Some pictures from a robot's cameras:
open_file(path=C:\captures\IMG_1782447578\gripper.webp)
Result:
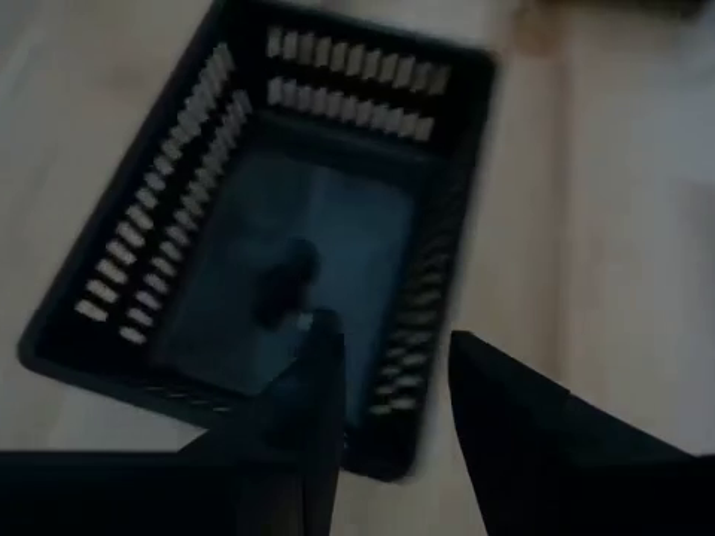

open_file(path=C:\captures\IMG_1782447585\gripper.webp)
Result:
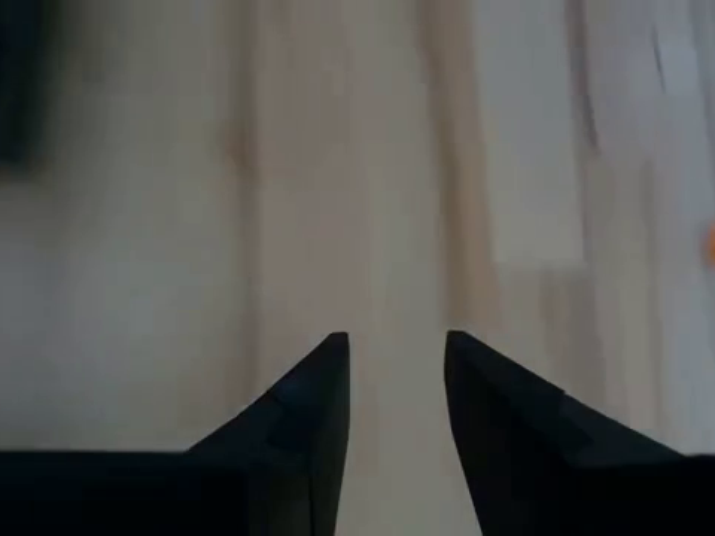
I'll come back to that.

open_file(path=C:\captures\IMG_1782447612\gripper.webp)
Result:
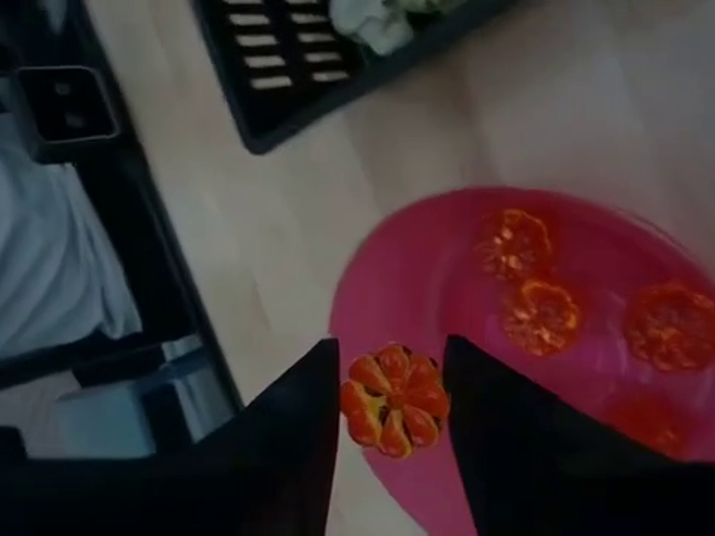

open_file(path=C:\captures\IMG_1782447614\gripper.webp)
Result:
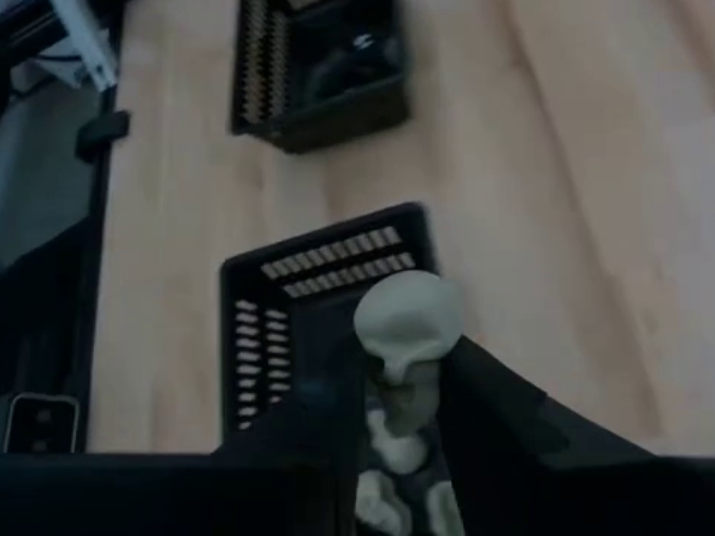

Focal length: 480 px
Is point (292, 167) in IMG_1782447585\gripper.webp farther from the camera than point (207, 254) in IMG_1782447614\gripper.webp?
no
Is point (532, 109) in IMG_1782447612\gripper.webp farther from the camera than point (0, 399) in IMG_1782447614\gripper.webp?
no
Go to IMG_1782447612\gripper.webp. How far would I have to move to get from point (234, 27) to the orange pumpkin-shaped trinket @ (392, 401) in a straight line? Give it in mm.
113
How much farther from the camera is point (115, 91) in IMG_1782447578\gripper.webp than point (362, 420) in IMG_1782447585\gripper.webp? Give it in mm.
50
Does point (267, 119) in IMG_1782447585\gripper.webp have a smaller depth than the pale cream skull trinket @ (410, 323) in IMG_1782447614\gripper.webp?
no
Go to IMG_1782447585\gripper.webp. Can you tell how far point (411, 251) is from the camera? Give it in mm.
190
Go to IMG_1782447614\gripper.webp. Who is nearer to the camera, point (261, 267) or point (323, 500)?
point (323, 500)
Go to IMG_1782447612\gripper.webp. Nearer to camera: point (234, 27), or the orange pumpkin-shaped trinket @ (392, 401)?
orange pumpkin-shaped trinket @ (392, 401)
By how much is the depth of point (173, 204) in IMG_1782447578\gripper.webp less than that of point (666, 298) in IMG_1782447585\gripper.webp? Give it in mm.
34
